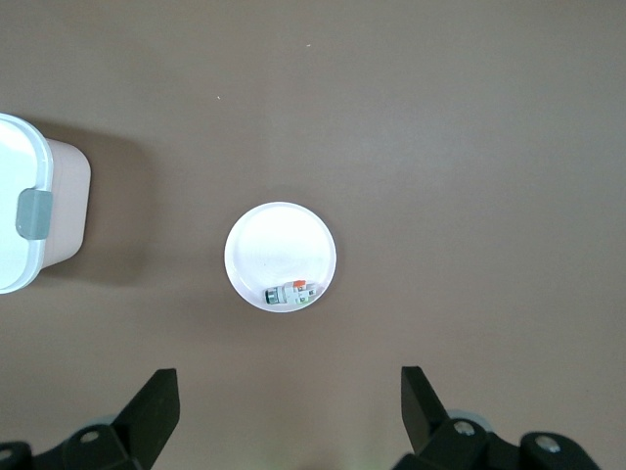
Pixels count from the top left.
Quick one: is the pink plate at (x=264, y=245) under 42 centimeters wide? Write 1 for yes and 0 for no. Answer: 1
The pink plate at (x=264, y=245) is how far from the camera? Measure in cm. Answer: About 63.7 centimeters
